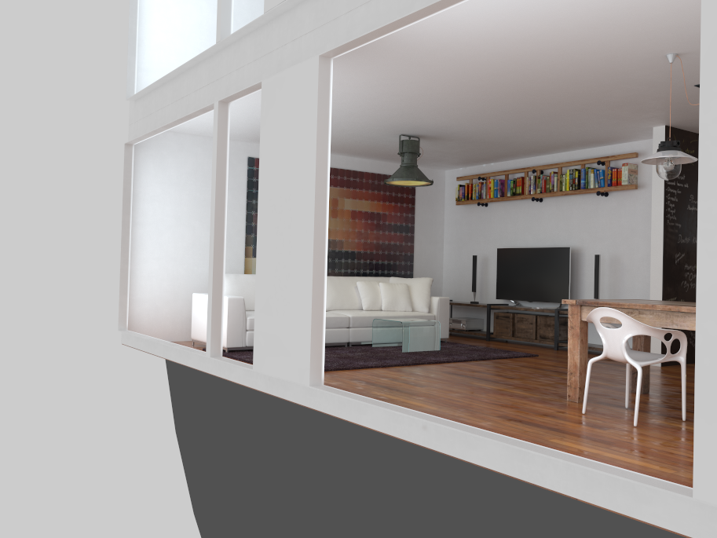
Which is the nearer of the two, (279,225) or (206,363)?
(279,225)

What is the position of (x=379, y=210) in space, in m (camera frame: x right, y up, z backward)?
(0.31, 0.84, -10.07)

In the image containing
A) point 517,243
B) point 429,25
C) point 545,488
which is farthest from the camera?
point 517,243

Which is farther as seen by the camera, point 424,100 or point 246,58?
point 424,100

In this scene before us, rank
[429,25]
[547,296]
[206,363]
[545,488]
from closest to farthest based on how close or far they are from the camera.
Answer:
[545,488] < [429,25] < [206,363] < [547,296]

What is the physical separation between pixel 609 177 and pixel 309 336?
5.23 meters

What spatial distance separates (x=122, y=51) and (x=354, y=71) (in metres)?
4.93

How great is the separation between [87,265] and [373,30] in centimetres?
654

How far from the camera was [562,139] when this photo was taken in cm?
811

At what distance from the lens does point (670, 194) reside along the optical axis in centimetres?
727

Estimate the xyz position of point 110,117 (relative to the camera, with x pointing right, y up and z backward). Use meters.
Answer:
(-3.34, 2.04, -9.34)

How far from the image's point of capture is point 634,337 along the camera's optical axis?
18.1 ft

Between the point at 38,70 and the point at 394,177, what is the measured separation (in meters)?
4.59

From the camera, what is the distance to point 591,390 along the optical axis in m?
5.55

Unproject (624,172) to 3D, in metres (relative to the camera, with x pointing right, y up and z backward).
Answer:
(3.06, 1.11, -7.99)

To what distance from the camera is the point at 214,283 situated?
5.68 meters

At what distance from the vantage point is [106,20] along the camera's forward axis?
8938 millimetres

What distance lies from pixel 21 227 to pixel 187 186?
6.96 feet

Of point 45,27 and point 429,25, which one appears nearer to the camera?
point 429,25

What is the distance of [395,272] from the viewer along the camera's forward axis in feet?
33.6

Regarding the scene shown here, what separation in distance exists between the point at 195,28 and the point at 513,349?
5510 mm

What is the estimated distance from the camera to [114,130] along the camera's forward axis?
9396 mm

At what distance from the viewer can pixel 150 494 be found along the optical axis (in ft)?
27.6
